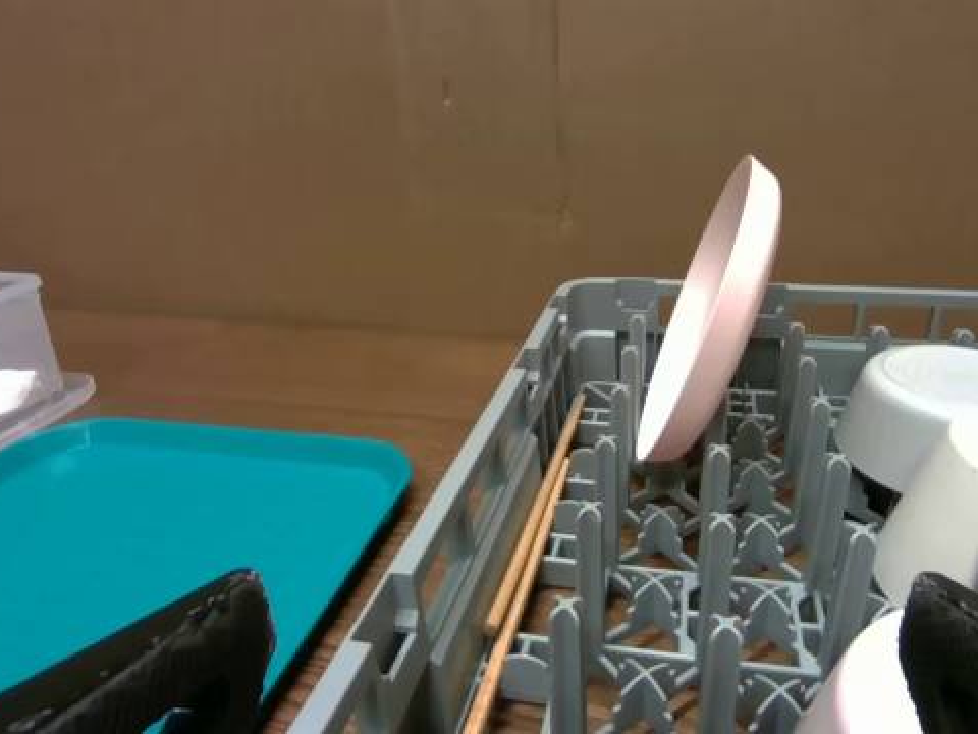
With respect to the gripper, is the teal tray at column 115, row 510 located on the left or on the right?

Easy: left.

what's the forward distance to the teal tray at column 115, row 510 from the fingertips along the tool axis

Something like 0.268 m.

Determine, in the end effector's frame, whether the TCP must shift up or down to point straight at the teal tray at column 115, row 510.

It's down.

